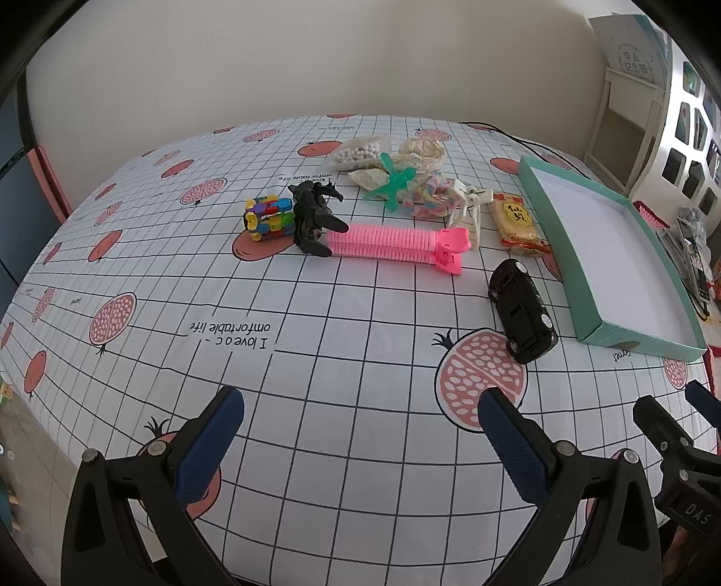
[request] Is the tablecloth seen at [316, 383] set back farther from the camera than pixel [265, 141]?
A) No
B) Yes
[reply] A
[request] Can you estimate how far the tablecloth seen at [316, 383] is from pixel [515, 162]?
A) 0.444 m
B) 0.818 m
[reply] A
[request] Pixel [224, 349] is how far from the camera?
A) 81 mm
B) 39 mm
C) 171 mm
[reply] C
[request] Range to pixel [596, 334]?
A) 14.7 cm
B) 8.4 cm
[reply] A
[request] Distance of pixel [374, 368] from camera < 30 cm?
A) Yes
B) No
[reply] A
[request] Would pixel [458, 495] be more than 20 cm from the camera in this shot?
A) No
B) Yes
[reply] A
